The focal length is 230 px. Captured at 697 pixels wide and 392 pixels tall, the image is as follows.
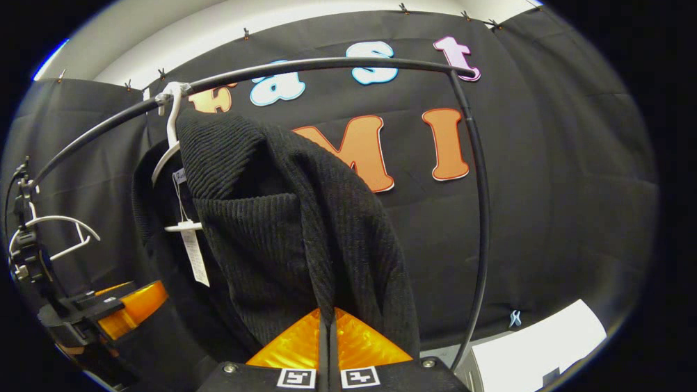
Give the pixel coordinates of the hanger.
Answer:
[171, 151]

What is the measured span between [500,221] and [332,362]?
1.099 m

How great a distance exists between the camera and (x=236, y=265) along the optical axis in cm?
14.7

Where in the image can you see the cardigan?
(279, 227)

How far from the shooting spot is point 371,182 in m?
0.868

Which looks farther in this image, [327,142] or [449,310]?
[449,310]

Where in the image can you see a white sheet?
(529,352)

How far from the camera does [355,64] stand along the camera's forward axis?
0.780 ft

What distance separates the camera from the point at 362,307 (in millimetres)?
145

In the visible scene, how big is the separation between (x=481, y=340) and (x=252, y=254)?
165.7 centimetres

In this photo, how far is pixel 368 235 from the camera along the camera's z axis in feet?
0.483

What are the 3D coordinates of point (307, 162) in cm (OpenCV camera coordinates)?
(-2.7, -2.6, 14.4)

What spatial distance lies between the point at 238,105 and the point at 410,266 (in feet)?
3.750

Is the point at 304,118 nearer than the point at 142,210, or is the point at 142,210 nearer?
the point at 142,210

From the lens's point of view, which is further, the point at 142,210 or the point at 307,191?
the point at 142,210

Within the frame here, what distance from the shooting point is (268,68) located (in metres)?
0.203

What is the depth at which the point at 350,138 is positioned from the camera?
2.741 feet

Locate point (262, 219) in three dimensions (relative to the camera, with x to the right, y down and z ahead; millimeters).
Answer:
(-56, 18, 135)

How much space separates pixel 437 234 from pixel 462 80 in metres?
0.797

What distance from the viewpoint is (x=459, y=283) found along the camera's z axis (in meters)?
0.970
